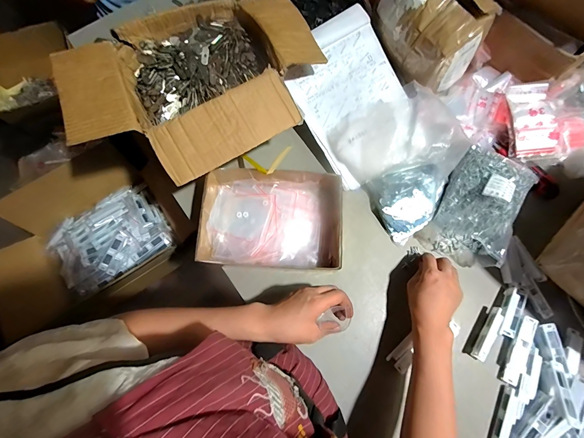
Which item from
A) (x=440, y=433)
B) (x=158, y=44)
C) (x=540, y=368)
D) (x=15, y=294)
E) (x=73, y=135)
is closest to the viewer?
(x=440, y=433)

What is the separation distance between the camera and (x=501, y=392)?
1.643ft

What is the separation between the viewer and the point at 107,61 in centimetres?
46.8

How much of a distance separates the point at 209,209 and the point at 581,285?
0.617m

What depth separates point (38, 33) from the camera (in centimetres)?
83.9

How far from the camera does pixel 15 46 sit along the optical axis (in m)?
0.821

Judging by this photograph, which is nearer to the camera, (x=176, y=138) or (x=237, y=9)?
(x=176, y=138)

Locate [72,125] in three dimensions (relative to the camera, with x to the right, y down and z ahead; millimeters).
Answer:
(-330, -140, 437)

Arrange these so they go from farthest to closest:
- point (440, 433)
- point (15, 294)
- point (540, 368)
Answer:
point (15, 294) > point (540, 368) > point (440, 433)

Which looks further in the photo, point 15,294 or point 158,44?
point 15,294

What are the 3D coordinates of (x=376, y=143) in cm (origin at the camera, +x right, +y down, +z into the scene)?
(17.3, -15.6, 59.9)

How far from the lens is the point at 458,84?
2.073 ft

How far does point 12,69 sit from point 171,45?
670 mm

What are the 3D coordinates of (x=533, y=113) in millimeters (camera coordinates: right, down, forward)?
(473, -207, 573)

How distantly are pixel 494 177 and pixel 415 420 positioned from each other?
1.372 ft

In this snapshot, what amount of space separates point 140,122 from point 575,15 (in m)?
0.755

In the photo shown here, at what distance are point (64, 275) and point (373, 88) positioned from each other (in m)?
0.846

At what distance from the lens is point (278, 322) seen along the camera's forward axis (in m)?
0.418

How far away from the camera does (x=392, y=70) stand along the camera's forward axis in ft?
1.978

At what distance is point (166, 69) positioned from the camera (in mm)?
553

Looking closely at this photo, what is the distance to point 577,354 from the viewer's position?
0.500 meters

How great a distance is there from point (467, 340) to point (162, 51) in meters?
0.771

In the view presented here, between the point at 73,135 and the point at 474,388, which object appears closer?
the point at 73,135
